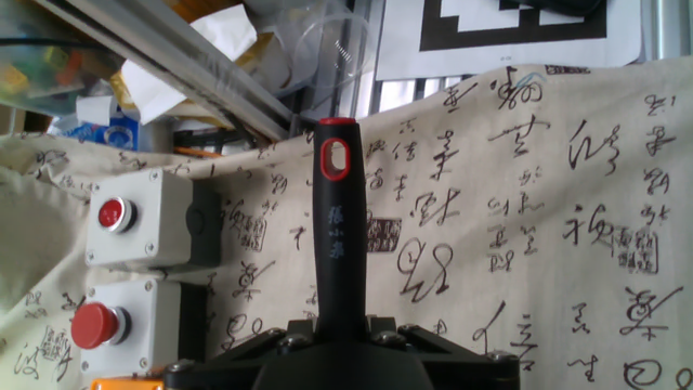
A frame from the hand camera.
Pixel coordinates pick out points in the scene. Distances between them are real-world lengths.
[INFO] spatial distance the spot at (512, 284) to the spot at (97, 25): 12 inches
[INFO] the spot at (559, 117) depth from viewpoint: 15 inches
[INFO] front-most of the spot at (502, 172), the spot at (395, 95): the spot at (502, 172)
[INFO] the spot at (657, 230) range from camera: 13 inches
